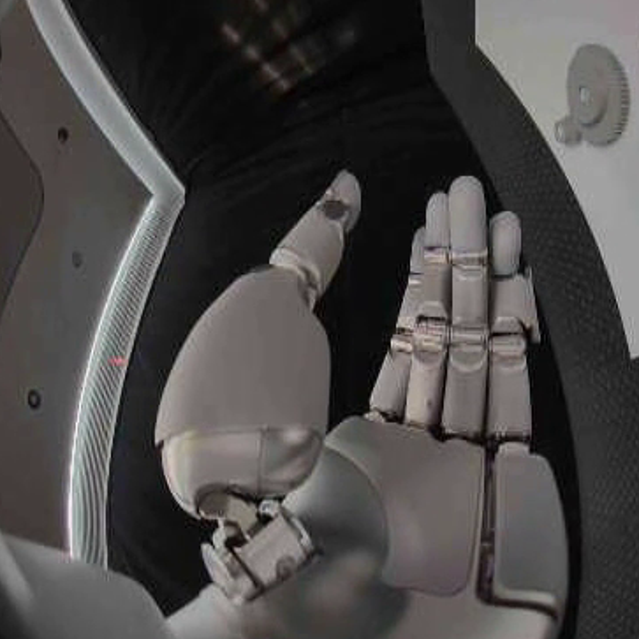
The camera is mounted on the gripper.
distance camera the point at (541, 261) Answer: Somewhere near 0.225 metres.
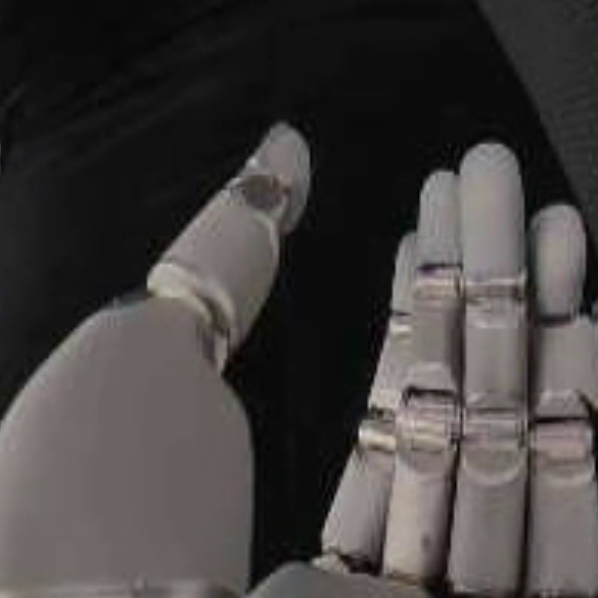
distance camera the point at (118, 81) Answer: Somewhere near 1.278 metres.
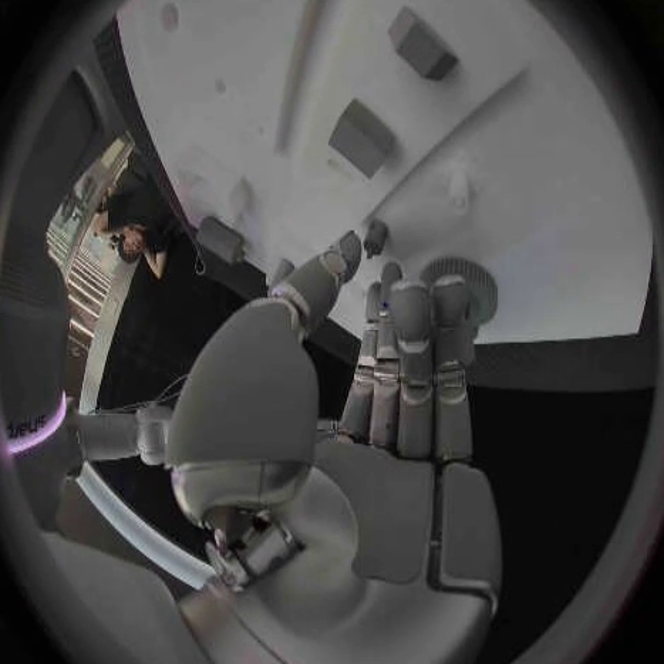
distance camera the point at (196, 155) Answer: Somewhere near 0.113 metres.
